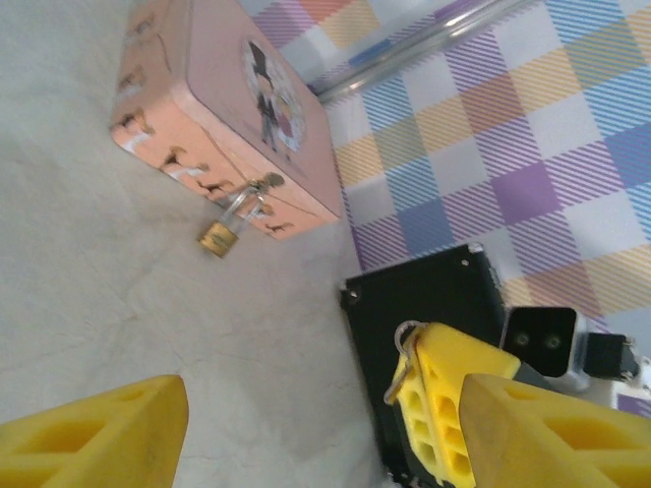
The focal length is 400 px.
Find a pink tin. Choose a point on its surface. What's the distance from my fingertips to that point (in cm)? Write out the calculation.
Where the fingertips would meet: pixel (323, 396), depth ≈ 9.3 cm
Pink tin: pixel (214, 109), depth ≈ 30.2 cm
Ahead = object depth - fingertip depth = 30.2 - 9.3 = 20.9 cm
Right of the fingertips ≈ -8.1 cm
Down from the fingertips ≈ -13.9 cm
Total distance = √(ahead² + right² + down²) = √(20.9² + (-8.1)² + (-13.9)²) = 26.4 cm
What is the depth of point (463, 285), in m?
0.51
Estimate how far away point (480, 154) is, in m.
0.71
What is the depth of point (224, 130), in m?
0.31
